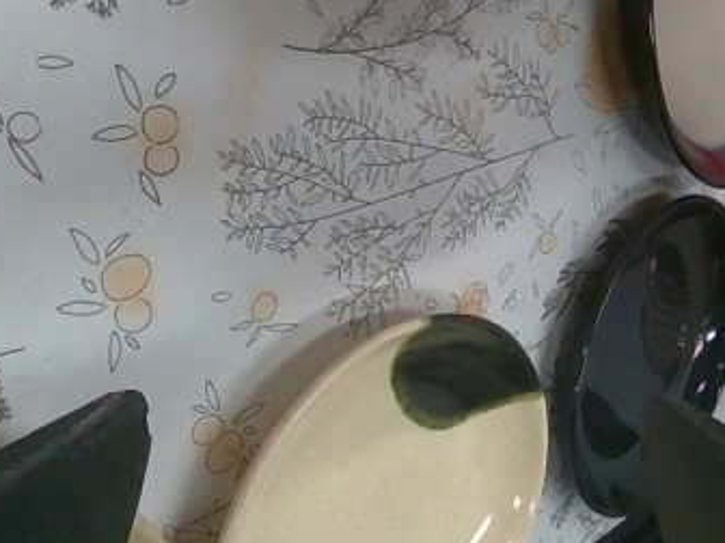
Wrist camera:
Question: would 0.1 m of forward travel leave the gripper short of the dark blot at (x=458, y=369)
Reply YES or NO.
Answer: NO

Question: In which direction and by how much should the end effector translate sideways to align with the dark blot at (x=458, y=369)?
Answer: The horizontal offset in the image from the tool tip to the dark blot at (x=458, y=369) is 2.0 cm to the right.

